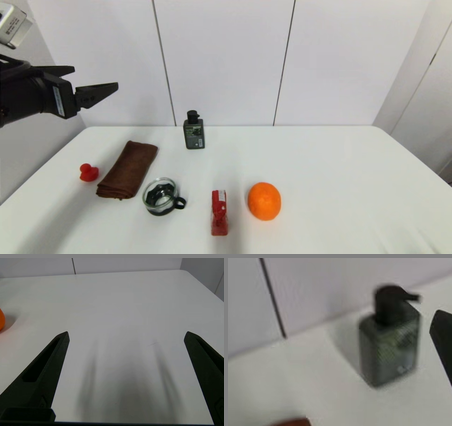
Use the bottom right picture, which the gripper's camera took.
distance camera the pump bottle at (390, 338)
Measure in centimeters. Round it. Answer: I'd estimate 41 cm.
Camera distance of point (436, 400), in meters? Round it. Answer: Around 0.46 m.
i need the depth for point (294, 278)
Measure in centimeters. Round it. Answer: Close to 48 cm.
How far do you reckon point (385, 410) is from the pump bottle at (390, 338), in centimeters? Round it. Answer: About 10 cm, straight-line.
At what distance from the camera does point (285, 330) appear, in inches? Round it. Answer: Estimated at 21 in.
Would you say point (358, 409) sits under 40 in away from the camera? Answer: yes
